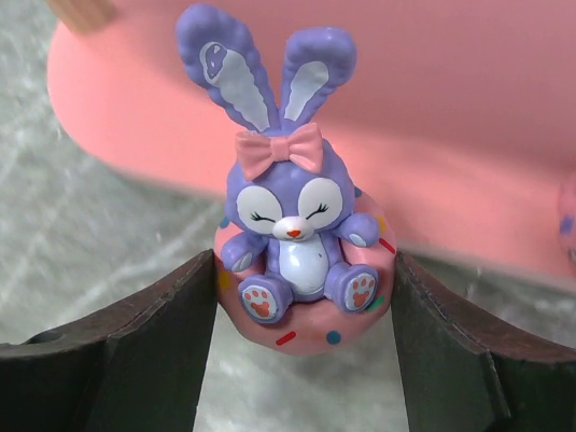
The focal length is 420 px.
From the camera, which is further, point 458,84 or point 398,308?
point 458,84

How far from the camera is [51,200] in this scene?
25.5 cm

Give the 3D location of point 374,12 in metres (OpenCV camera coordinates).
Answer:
(0.048, -0.113, 0.229)

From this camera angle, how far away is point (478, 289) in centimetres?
19.9

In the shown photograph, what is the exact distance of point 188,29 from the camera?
8.6 centimetres

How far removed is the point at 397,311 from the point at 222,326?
111mm

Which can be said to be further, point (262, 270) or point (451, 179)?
point (451, 179)

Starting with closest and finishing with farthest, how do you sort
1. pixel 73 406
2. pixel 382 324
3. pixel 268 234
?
pixel 73 406 < pixel 268 234 < pixel 382 324

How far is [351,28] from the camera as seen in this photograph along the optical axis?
22.8 cm

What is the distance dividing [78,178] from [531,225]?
0.803 feet

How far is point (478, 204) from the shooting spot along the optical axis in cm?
18.4

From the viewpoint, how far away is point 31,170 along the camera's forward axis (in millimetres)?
265

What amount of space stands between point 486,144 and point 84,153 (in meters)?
0.227

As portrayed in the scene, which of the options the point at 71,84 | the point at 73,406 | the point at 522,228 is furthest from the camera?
the point at 71,84

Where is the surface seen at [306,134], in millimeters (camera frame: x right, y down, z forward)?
(5, -20, 104)

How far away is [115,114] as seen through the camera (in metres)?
0.233

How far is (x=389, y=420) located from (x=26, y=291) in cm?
20.0

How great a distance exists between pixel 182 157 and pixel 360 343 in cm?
12.7

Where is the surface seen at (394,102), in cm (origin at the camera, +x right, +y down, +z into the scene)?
(5.4, -5.7, 20.9)

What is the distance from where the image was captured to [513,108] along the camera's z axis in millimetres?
197

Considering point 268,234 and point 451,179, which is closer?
point 268,234

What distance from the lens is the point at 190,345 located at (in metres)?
0.119

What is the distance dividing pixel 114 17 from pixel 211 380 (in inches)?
8.45
